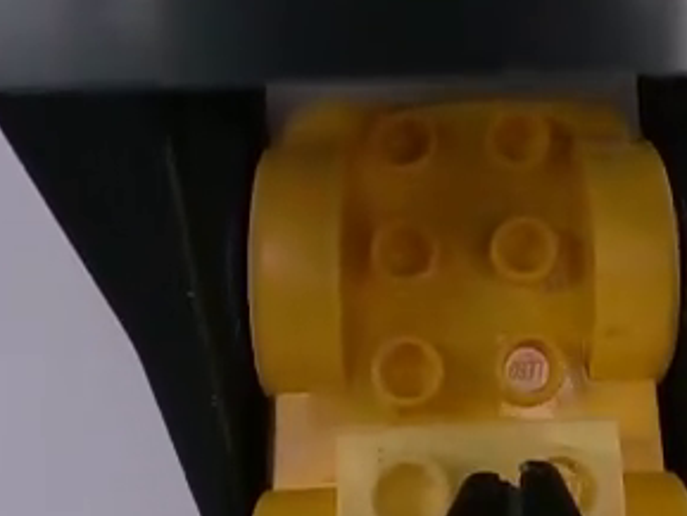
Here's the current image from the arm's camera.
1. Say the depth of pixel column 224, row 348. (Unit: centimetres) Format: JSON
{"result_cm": 11.6}
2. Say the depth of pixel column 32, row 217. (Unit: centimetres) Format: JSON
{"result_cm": 15.6}
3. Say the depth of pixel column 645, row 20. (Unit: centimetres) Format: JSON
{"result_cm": 5.0}
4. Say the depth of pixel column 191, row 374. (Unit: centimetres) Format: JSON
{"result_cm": 11.6}
